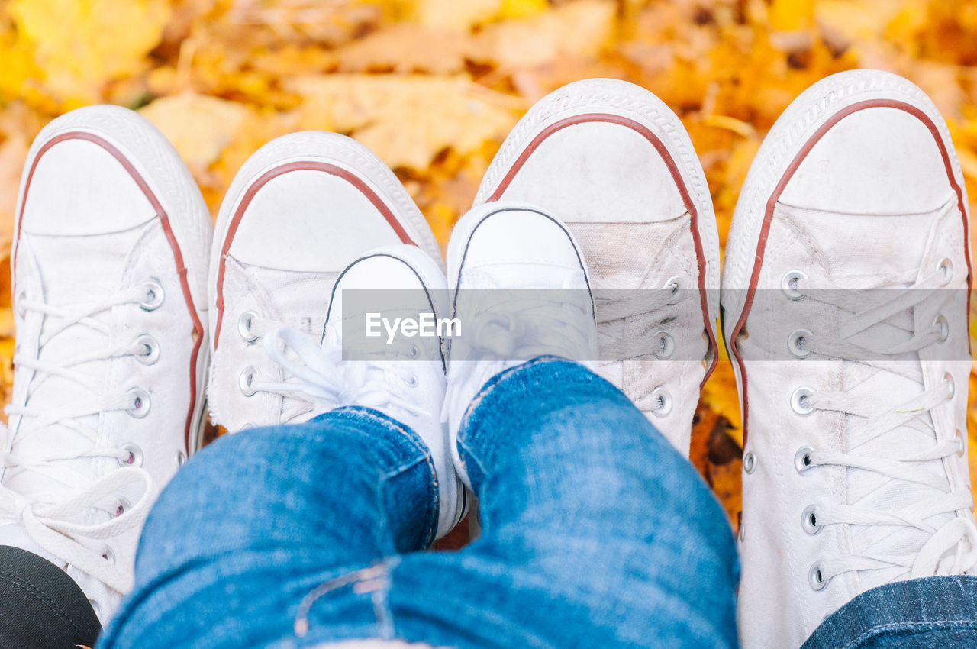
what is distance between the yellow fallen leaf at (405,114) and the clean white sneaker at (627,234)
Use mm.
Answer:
approx. 150 millimeters
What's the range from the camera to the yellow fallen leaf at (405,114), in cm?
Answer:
approx. 49.8 centimeters
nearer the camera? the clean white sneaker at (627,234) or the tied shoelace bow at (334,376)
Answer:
the tied shoelace bow
